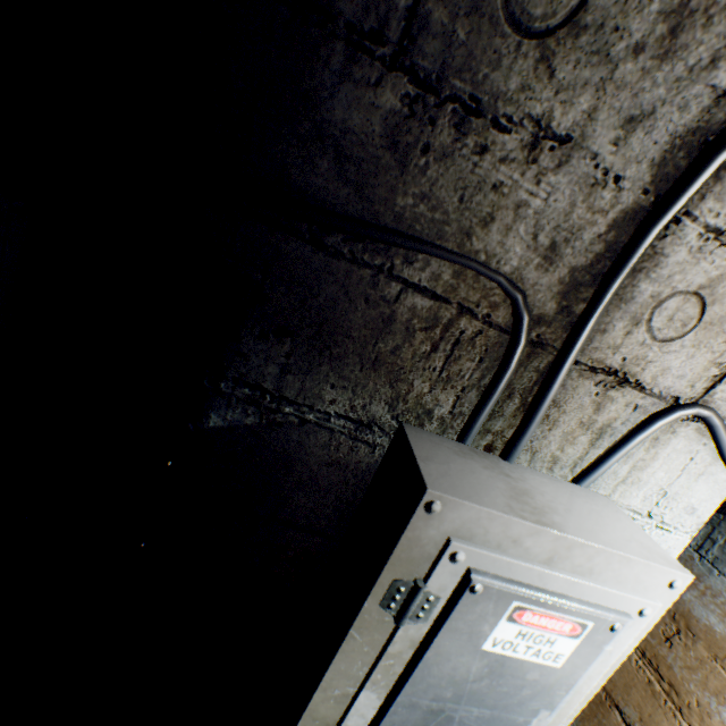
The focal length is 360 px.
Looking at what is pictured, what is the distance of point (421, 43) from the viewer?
1.80ft

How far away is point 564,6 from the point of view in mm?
506

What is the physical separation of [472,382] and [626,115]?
544mm

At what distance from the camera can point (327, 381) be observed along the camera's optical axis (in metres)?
0.82

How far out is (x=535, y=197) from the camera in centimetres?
67

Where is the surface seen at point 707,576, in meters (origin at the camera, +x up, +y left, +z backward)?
(-1.09, -1.76, -1.85)

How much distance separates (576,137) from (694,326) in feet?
1.67

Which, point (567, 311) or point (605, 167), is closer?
point (605, 167)

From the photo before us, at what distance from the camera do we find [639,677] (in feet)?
6.44

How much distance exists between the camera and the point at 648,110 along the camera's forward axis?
577 mm

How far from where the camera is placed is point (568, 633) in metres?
0.68

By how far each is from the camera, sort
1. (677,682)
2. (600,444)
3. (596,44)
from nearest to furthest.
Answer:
(596,44) < (600,444) < (677,682)

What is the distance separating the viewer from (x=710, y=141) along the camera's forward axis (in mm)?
581

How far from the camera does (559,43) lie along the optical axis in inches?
21.1

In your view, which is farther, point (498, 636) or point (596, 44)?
point (498, 636)

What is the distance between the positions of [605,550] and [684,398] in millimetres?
480

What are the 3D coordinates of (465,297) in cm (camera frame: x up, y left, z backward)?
(14, -22, -76)

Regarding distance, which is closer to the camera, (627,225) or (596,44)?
(596,44)

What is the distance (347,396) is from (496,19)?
2.27 ft

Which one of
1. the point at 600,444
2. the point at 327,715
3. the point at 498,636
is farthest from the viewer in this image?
the point at 600,444

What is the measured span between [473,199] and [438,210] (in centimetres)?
7

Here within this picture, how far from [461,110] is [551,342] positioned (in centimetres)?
50

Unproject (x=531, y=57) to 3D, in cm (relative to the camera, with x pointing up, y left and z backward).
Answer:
(46, -25, -55)
